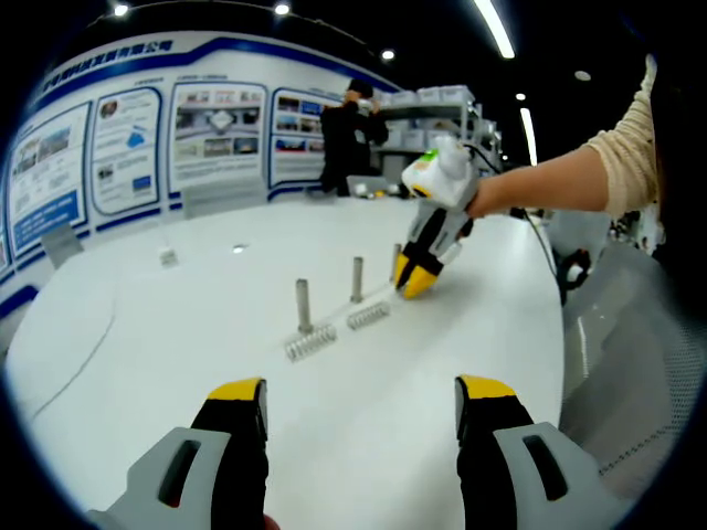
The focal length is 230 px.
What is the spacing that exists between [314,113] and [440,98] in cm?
137.9

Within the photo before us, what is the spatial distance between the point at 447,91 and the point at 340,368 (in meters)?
2.677

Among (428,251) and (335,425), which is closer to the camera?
(335,425)

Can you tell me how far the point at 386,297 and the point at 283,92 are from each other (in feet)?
8.254

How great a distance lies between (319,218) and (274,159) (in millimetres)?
1732

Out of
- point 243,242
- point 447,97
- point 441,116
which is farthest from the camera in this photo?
point 441,116

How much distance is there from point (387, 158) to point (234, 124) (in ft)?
7.189

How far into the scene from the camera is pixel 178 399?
0.431ft

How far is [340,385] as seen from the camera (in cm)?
17.7

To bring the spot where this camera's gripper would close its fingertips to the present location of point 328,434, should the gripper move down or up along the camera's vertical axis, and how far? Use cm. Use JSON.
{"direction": "down", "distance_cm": 5.5}

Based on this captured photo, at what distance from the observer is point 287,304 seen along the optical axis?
285 millimetres

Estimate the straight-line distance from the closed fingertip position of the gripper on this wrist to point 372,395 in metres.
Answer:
0.067

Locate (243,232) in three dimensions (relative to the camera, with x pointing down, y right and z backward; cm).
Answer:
(-10.8, -31.6, -59.1)

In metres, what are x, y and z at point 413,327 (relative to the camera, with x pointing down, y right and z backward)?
(0.064, 0.064, -0.256)

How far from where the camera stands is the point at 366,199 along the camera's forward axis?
4.411 ft

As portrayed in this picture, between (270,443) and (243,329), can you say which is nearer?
(270,443)

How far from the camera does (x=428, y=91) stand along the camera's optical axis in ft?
6.337

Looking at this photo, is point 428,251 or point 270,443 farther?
point 428,251

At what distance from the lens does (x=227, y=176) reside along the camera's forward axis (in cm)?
178.0

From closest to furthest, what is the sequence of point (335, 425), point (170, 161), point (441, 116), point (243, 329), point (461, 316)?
point (335, 425) < point (243, 329) < point (461, 316) < point (170, 161) < point (441, 116)

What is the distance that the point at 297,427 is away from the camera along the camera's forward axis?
0.136m

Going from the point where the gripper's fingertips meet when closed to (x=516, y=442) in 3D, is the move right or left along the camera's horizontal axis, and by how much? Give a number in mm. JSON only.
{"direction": "right", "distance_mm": 48}

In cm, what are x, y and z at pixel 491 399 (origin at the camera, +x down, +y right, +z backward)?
(5.6, 5.8, -7.9)

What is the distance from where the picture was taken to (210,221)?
0.751 metres

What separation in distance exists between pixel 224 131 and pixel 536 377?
7.881ft

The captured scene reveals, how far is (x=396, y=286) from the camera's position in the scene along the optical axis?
1.063ft

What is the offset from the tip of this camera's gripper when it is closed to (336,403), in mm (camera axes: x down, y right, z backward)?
(43, -20, -44)
